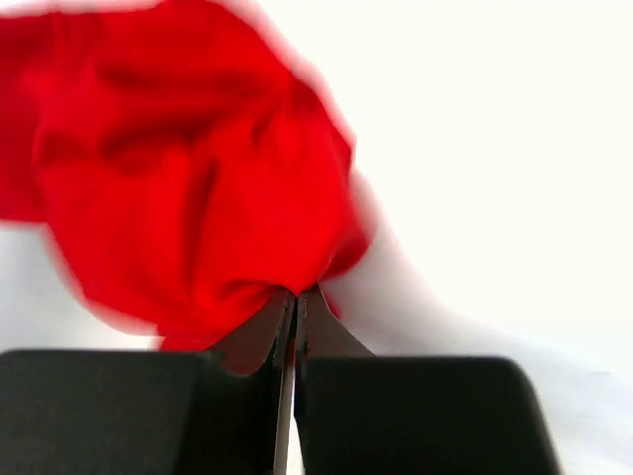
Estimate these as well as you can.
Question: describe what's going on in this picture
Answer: a dark two-fingered gripper comes in from the bottom of the frame, with its tips closed at a bunched-up piece of bright red cloth. the cloth fills much of the upper left, and the rest is a very bright, washed-out white surface with a soft grey shadow. the picture is a bit blurry overall.

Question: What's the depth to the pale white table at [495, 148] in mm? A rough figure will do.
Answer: 253 mm

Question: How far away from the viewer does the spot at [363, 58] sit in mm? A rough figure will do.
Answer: 284 mm

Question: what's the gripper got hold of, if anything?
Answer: it looks like it's pinching the edge of a piece of red fabric.

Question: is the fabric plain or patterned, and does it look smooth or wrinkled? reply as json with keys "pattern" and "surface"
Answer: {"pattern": "plain", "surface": "wrinkled"}

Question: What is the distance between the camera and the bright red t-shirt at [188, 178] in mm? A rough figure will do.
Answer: 239 mm

